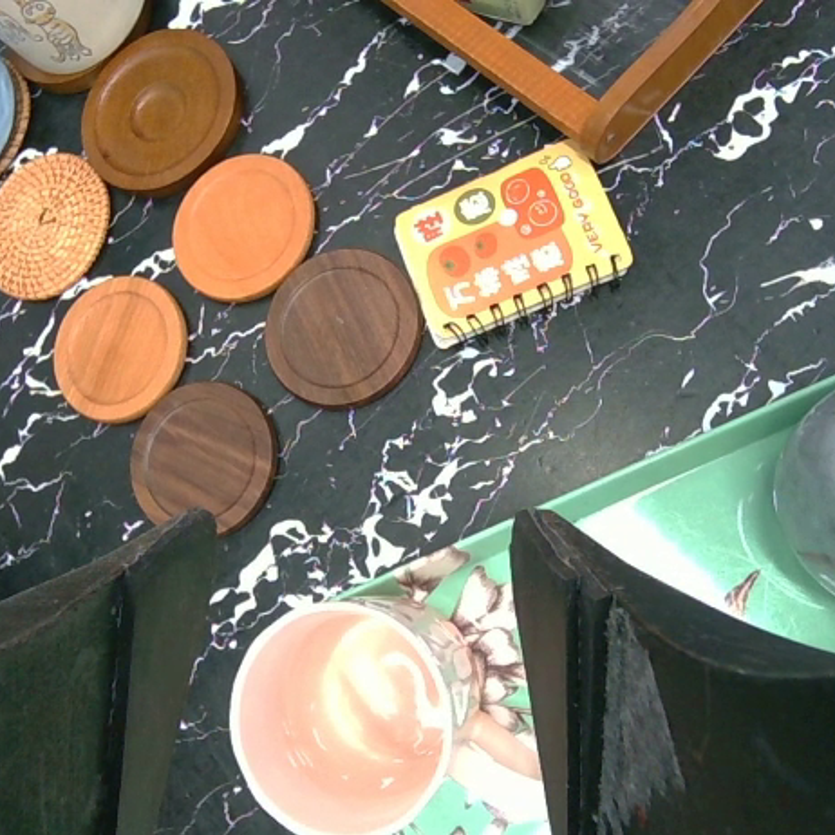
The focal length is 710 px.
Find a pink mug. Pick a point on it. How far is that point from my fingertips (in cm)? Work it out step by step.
Where the fingertips would meet: at (362, 520), depth ≈ 14.9 cm
Pink mug: at (356, 713), depth ≈ 35.0 cm
Forward = object depth - fingertip depth = 35.0 - 14.9 = 20.1 cm
Right of the fingertips ≈ -1.4 cm
Down from the fingertips ≈ 11.8 cm
Distance = √(forward² + right² + down²) = √(20.1² + (-1.4)² + 11.8²) = 23.3 cm
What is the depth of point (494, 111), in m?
0.390
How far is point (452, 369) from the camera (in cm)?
37.2
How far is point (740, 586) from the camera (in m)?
0.315
